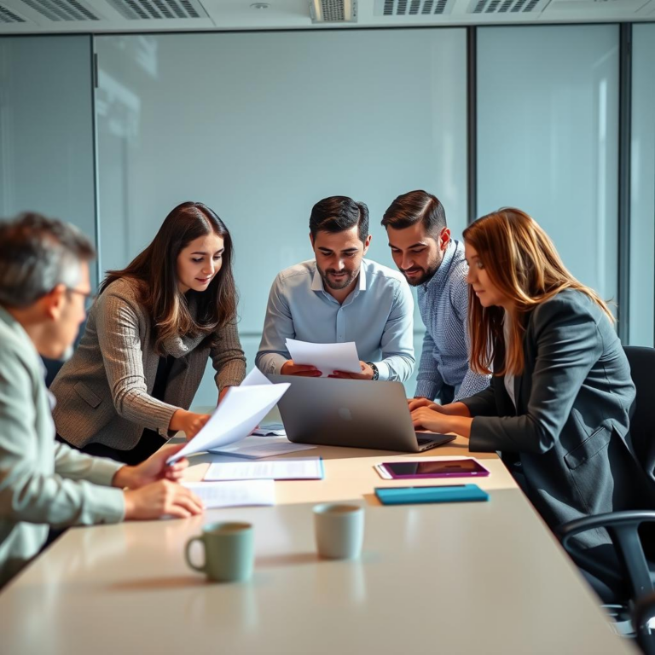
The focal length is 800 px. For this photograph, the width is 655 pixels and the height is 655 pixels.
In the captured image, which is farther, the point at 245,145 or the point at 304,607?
the point at 245,145

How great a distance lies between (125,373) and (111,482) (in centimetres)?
77

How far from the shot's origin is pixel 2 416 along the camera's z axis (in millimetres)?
1242

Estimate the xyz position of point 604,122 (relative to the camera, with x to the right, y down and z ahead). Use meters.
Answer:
(1.53, -1.14, 4.45)

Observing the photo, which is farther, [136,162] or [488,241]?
[136,162]

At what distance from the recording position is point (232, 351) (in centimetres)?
276

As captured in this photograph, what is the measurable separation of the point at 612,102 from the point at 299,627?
161 inches

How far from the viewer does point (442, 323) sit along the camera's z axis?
9.55ft

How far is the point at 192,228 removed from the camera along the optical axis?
99.9 inches

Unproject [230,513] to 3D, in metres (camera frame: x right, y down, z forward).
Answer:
(-0.18, 0.36, 1.53)

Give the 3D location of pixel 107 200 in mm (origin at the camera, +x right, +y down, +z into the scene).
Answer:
(-1244, -715, 4527)

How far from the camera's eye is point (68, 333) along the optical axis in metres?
1.32

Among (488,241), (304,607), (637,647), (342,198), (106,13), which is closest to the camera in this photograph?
(304,607)

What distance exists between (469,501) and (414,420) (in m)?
0.56

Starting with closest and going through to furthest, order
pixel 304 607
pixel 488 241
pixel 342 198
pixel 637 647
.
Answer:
pixel 304 607
pixel 637 647
pixel 488 241
pixel 342 198

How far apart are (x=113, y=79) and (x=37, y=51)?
0.45 meters

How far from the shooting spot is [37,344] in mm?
1337

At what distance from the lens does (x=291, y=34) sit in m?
4.40

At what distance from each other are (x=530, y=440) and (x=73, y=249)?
3.77 ft

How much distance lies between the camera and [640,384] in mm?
2145

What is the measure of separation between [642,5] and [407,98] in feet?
4.27

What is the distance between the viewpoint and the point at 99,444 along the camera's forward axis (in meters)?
2.54

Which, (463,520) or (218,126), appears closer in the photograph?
(463,520)
